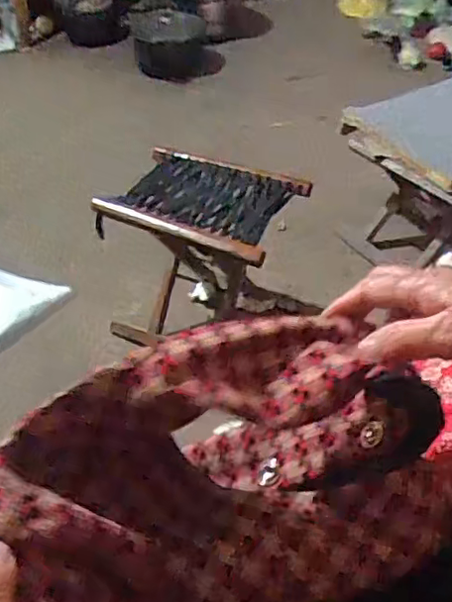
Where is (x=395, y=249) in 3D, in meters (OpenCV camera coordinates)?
(0.398, -0.121, 1.413)

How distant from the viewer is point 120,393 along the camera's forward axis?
0.33m

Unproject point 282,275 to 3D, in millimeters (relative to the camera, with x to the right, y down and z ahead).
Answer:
(129, -57, 1369)

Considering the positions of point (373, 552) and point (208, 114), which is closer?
point (373, 552)

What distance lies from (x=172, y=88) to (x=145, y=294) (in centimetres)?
103.7

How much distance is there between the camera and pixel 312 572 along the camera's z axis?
367 millimetres

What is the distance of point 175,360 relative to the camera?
0.34 metres

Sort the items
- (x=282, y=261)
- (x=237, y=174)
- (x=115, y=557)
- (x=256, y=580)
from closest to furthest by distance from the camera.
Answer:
(x=115, y=557) → (x=256, y=580) → (x=237, y=174) → (x=282, y=261)

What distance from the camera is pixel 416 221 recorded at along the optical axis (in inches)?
56.34

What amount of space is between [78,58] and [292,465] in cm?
219.9

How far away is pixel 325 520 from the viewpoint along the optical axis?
0.39 meters

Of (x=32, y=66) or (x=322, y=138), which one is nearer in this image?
(x=322, y=138)

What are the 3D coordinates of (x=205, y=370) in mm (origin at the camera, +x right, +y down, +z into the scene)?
(-12, 40, 349)

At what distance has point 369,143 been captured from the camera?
128.7 centimetres

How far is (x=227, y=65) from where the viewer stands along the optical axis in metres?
2.06

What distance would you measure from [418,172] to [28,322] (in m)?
0.91

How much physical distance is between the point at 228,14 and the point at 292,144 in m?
0.54

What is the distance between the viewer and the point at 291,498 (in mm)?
398

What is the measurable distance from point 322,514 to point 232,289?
2.917 feet

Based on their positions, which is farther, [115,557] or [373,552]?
[373,552]

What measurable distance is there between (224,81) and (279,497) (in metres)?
1.90

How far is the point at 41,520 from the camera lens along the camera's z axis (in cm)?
28.3

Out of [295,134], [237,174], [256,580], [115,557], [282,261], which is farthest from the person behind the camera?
[295,134]
